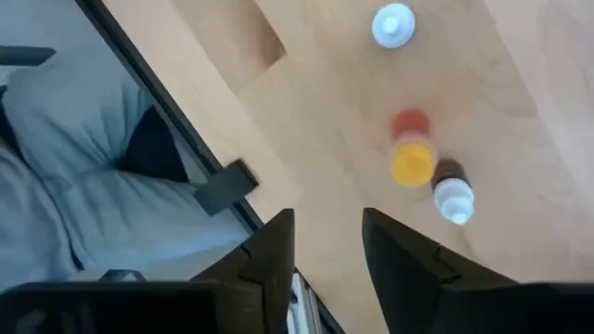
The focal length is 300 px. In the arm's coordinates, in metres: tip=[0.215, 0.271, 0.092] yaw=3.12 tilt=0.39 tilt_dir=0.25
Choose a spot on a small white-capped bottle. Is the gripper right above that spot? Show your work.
Small white-capped bottle: pixel (393, 26)
Spot straight below the gripper: (371, 138)
Offset right in the picture ≈ 0.009 m
Offset up in the picture ≈ 0.064 m
Picture right, in the arm's axes = (cos(yaw), sin(yaw)) = (cos(3.12), sin(3.12)) = (-1.000, 0.022)
Picture up, in the arm's axes = (-sin(yaw), cos(yaw)) = (-0.022, -1.000)
Move = offset right × picture right + offset up × picture up = 0.009 × (-1.000, 0.022) + 0.064 × (-0.022, -1.000) = (-0.010, -0.064) m
Target = tip + move = (0.215, 0.271) + (-0.010, -0.064) = (0.205, 0.207) m
Distance to move = √((-0.010)² + (-0.064)²) = 0.065 m
Lined up (within 0.02 m)? 0.065 ≥ 0.02, so no
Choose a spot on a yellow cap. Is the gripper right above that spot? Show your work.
Yellow cap: pixel (413, 166)
Spot straight below the gripper: (371, 138)
Offset right in the picture ≈ 0.026 m
Offset up in the picture ≈ 0.013 m (measured in the arm's xy plane; from this camera angle, the point appears below the landing spot)
Picture right, in the arm's axes = (cos(yaw), sin(yaw)) = (cos(3.12), sin(3.12)) = (-1.000, 0.022)
Picture up, in the arm's axes = (-sin(yaw), cos(yaw)) = (-0.022, -1.000)
Move = offset right × picture right + offset up × picture up = 0.026 × (-1.000, 0.022) + 0.013 × (-0.022, -1.000) = (-0.026, -0.012) m
Target = tip + move = (0.215, 0.271) + (-0.026, -0.012) = (0.189, 0.259) m
Distance to move = √((-0.026)² + (-0.012)²) = 0.029 m
Lined up (within 0.02 m)? 0.029 ≥ 0.02, so no
